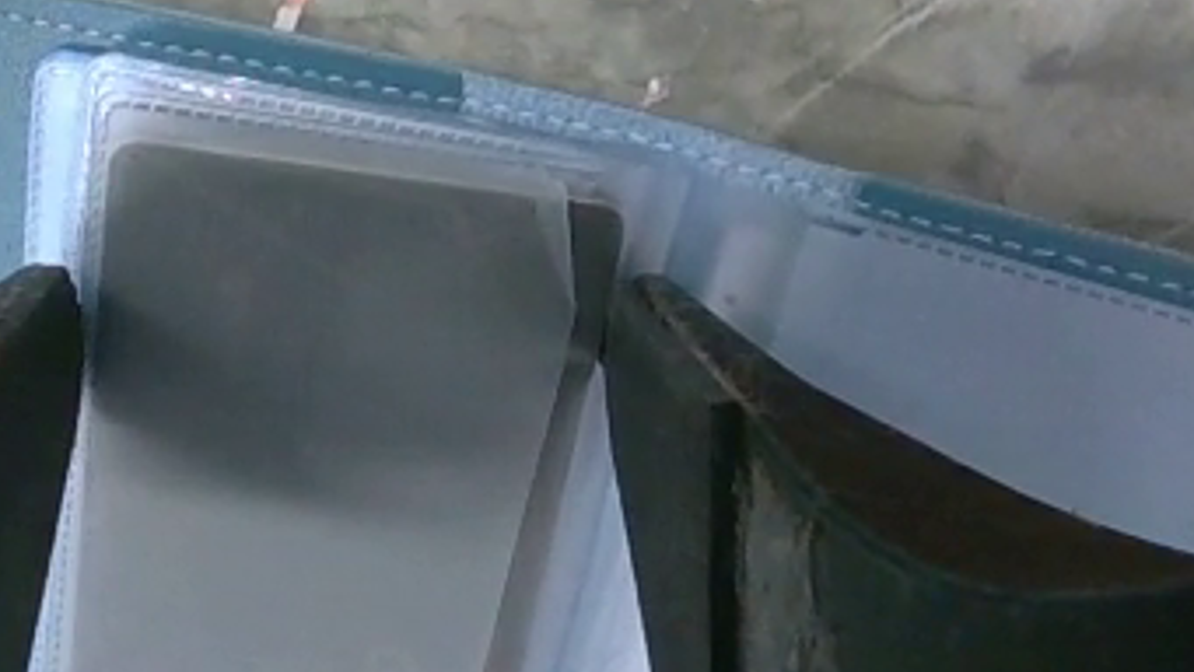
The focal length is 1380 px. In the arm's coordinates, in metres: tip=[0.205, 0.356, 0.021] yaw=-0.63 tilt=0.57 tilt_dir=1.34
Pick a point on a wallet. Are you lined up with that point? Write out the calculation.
Wallet: pixel (344, 589)
Going straight down, the gripper lands at: (368, 289)
Gap right in the image ≈ 0.000 m
Gap up in the image ≈ -0.035 m
Image right, in the arm's axes = (cos(yaw), sin(yaw)) = (cos(-0.63), sin(-0.63)) = (0.808, -0.589)
Image up, in the arm's axes = (-sin(yaw), cos(yaw)) = (0.589, 0.808)
Move = gap right × image right + gap up × image up = 0.000 × (0.808, -0.589) + (-0.035) × (0.589, 0.808) = (-0.021, -0.028) m
New position = tip + move = (0.205, 0.356) + (-0.021, -0.028) = (0.184, 0.328) m
Length of the move = √((-0.021)² + (-0.028)²) = 0.035 m
Lined up (within 0.02 m)? 0.035 ≥ 0.02, so no
